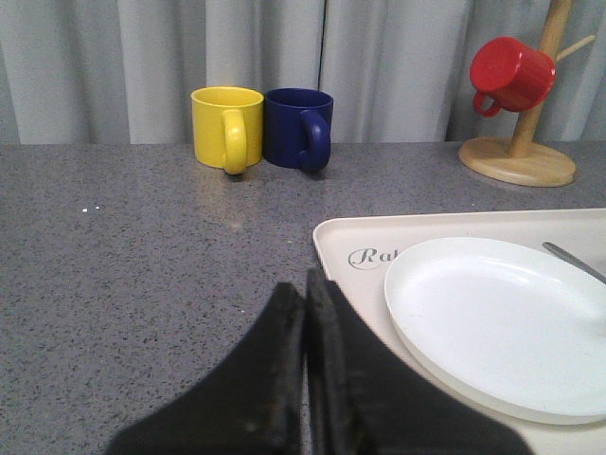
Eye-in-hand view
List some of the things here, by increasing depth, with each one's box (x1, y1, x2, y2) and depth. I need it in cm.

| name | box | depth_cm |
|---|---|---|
| white plate | [384, 238, 606, 425] | 34.6 |
| beige tray | [313, 209, 606, 455] | 42.8 |
| metal utensil | [543, 242, 606, 284] | 44.9 |
| red mug | [470, 37, 555, 118] | 51.6 |
| yellow mug | [191, 86, 264, 174] | 53.1 |
| dark blue mug | [262, 88, 333, 173] | 55.5 |
| wooden mug holder | [459, 0, 592, 187] | 62.7 |

